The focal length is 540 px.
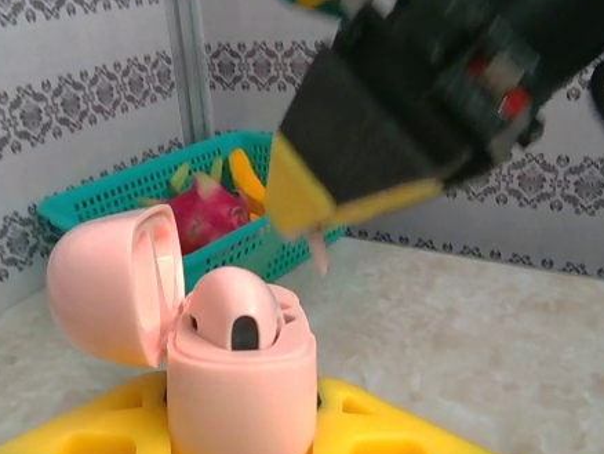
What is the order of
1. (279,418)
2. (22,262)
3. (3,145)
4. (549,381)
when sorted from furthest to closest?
(22,262) > (3,145) > (549,381) > (279,418)

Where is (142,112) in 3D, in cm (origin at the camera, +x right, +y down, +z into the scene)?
(-22.6, -16.3, 74.8)

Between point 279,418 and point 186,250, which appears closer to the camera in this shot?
point 279,418

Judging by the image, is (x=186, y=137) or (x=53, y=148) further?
(x=186, y=137)

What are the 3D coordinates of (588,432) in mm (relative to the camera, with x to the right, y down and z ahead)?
(206, 149, 421)

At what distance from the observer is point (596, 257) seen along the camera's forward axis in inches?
26.72

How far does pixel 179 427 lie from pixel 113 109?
69.5 centimetres

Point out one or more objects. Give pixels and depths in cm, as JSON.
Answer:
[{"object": "open pink case", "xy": [239, 421], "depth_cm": 6.5}]

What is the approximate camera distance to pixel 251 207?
68.2 cm

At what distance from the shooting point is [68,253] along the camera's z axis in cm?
7.4

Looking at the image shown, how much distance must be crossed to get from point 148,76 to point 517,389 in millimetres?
596

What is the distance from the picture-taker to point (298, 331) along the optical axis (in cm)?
7.4

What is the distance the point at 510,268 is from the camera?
633 millimetres

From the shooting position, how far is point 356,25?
184mm

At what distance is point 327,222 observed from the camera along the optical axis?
0.228 metres

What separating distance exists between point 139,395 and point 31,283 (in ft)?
2.016

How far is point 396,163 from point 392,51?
38mm

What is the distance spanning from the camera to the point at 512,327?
1.758 feet
